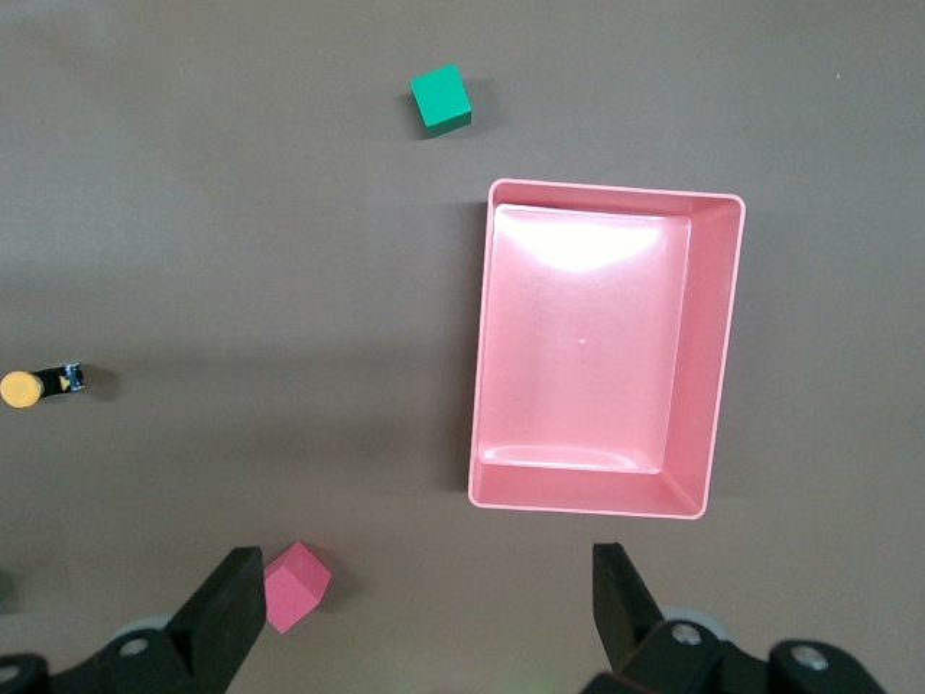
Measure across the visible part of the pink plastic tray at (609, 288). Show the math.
Actual size ≈ 25.7 cm
Opposite edges: (480, 341), (724, 358)
Size in pixels = √((724 - 480)² + (358 - 341)²) = 245 px
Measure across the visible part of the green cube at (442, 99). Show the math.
Actual size ≈ 4.8 cm
Opposite edges: (420, 108), (465, 92)
Size in pixels = √((465 - 420)² + (108 - 92)²) = 48 px
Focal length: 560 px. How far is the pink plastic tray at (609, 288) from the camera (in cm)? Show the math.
Depth = focal length · actual size / size in pixels = 560 · 25.7 / 245 = 58.7 cm
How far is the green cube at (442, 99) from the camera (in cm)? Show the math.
Depth = focal length · actual size / size in pixels = 560 · 4.8 / 48 = 56.0 cm
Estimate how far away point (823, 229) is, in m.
0.622
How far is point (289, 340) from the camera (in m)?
0.646
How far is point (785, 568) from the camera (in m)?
0.681
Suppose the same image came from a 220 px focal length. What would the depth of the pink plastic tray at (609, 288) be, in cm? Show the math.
Depth = focal length · actual size / size in pixels = 220 · 25.7 / 245 = 23.1 cm
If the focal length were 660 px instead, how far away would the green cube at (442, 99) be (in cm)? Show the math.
Depth = focal length · actual size / size in pixels = 660 · 4.8 / 48 = 66.0 cm
